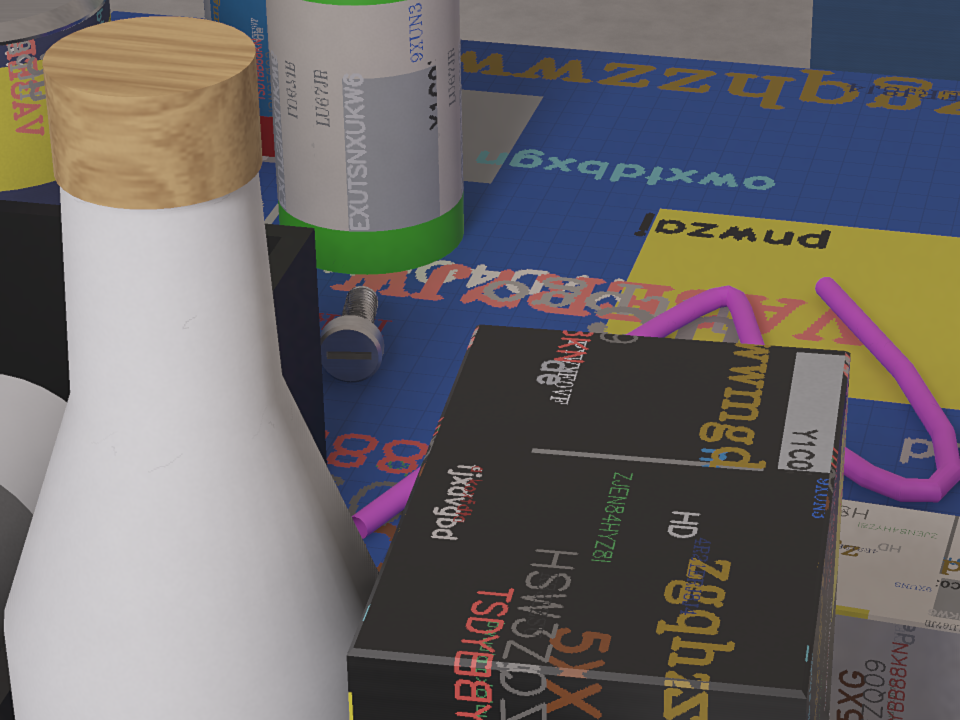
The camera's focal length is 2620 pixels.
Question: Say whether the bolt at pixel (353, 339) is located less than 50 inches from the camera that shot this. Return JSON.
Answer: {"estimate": true}

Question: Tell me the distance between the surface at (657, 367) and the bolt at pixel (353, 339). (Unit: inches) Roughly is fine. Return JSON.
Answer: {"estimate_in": 13}

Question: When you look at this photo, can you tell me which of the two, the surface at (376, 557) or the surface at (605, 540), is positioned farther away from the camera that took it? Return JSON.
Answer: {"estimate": "surface at (376, 557)"}

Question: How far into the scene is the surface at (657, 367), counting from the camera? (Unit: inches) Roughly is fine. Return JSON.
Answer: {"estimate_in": 17}

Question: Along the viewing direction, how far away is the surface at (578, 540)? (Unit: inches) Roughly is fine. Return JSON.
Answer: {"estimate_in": 15}

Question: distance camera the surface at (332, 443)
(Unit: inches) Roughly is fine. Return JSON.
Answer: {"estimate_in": 29}

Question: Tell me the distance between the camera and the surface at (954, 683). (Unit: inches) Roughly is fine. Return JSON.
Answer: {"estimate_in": 23}

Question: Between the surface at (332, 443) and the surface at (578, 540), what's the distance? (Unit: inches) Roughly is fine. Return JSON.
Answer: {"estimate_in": 14}

